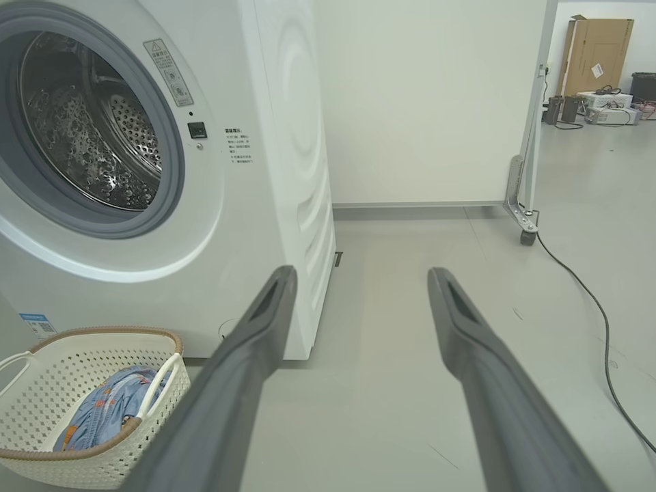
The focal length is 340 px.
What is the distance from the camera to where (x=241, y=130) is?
0.435m

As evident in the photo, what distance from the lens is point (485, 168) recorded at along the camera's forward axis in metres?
1.021

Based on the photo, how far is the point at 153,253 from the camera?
56.8 centimetres

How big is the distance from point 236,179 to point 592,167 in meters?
1.728

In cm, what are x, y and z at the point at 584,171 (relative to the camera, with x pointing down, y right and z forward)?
(-34.5, 116.7, 146.1)

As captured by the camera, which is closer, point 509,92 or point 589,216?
point 509,92

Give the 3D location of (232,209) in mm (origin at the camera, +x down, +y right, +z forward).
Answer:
(-52, -136, 490)

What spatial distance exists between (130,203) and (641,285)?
1.133 meters

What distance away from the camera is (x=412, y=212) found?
1256 millimetres

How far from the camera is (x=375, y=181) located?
3.534 feet

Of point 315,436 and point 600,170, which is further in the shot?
point 600,170

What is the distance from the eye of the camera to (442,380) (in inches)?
23.32

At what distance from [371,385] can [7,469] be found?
62.8cm

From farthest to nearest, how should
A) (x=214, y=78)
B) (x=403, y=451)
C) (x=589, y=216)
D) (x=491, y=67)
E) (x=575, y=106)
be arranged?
(x=575, y=106), (x=589, y=216), (x=491, y=67), (x=403, y=451), (x=214, y=78)

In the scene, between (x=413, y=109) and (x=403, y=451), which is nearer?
(x=403, y=451)

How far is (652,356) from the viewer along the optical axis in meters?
0.576

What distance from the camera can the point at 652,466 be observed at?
0.414 metres

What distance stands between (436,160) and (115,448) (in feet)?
3.296

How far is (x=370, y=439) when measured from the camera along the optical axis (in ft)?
1.679

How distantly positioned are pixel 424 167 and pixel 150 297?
82.5 cm

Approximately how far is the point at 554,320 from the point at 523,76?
0.650 m

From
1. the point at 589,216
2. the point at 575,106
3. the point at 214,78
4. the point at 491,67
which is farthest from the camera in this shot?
the point at 575,106

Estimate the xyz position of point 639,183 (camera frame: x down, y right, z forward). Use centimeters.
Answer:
(-26.3, 128.2, 129.0)
